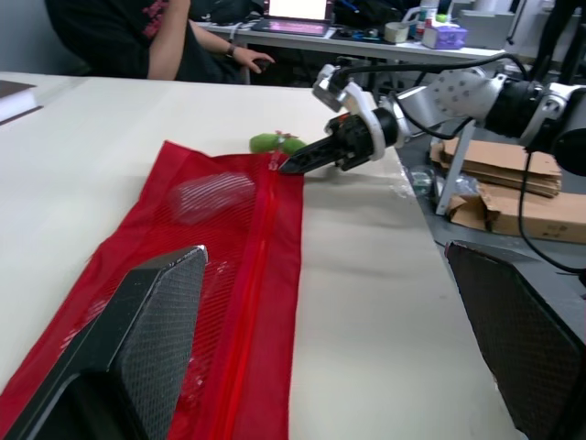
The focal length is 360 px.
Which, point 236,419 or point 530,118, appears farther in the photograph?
point 530,118

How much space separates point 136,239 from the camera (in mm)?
328

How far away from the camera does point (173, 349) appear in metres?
0.076

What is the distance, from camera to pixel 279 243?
329mm

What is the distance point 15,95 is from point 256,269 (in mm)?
597

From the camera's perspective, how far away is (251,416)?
21.0cm

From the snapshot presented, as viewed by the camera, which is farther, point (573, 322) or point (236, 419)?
point (236, 419)

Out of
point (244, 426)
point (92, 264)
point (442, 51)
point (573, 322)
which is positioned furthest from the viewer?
point (442, 51)

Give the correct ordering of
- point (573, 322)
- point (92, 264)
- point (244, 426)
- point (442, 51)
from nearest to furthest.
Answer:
1. point (573, 322)
2. point (244, 426)
3. point (92, 264)
4. point (442, 51)

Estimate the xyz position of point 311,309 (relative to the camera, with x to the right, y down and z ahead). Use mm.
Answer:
(14, 69, 282)

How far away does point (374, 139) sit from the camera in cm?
38.2

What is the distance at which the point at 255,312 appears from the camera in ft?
0.882

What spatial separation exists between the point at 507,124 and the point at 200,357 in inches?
14.22

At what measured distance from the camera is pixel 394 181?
435 millimetres

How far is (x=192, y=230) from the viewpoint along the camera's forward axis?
1.106 ft

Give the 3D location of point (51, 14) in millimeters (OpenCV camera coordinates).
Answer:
(-562, -480, 820)

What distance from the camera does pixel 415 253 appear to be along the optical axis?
1.101 ft

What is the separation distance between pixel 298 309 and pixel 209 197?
0.485 ft

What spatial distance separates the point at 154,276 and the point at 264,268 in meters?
0.231

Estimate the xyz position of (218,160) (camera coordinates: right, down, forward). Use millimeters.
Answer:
(-88, -70, 415)

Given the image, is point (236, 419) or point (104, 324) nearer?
point (104, 324)

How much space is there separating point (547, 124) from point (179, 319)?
393 mm

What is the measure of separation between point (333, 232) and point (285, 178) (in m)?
0.091
